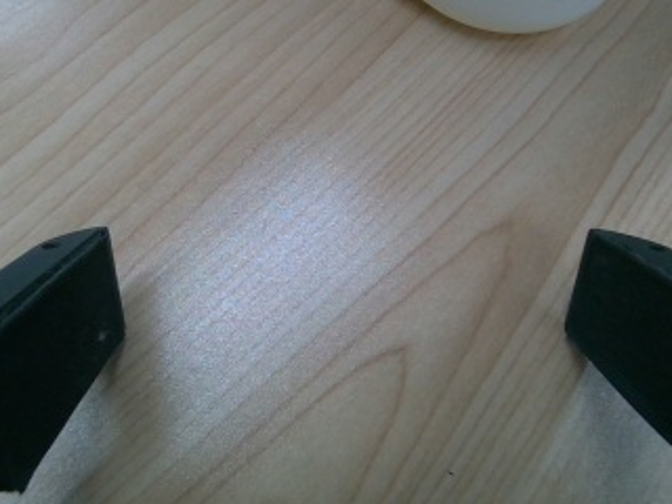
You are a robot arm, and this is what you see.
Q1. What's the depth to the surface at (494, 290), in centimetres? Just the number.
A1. 13.4

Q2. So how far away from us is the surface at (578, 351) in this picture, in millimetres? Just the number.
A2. 131

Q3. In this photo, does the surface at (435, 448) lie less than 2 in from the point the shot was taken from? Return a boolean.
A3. False

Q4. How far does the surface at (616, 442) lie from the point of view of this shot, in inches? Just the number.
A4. 4.9

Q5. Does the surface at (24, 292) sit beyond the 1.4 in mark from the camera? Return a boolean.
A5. True

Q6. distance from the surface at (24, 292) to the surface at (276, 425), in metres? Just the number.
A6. 0.072

